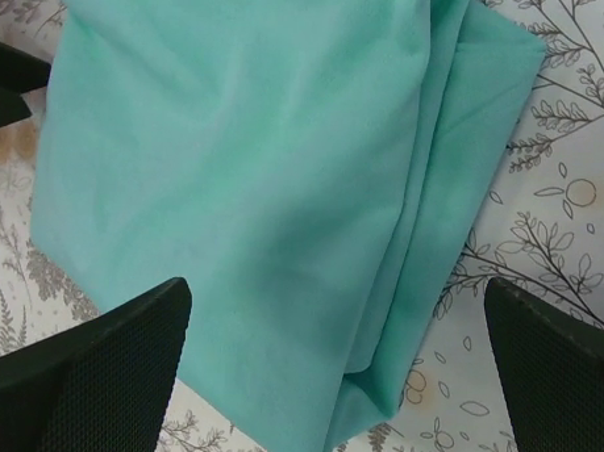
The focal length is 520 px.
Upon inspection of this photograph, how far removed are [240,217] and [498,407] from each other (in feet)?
0.375

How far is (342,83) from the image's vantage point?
164 mm

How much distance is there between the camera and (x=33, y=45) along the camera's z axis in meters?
0.361

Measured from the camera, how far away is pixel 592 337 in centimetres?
9.3

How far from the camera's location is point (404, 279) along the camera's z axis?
18.1 cm

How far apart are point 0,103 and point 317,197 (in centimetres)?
20.1

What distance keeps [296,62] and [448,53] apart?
0.051 m

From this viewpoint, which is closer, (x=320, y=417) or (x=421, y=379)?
(x=320, y=417)

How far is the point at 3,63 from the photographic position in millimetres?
322

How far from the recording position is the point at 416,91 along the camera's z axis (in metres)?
0.153

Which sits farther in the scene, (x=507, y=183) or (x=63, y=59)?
(x=63, y=59)

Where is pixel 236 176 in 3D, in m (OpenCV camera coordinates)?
(-0.024, -0.018, 0.192)

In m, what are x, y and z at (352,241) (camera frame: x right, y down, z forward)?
(0.017, 0.005, 0.172)

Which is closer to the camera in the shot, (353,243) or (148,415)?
(148,415)

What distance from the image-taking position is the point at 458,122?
17.1cm

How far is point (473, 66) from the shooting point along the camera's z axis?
0.545ft

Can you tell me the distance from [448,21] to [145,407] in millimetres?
139

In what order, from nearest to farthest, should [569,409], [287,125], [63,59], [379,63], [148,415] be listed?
1. [569,409]
2. [148,415]
3. [379,63]
4. [287,125]
5. [63,59]

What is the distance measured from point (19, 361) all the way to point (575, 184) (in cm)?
15.7

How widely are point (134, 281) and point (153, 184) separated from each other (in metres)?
0.044

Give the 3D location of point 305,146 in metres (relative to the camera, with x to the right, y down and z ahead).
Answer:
(0.002, -0.026, 0.170)

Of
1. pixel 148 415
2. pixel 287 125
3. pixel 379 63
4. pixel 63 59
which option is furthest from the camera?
pixel 63 59

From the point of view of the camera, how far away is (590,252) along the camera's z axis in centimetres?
15.9
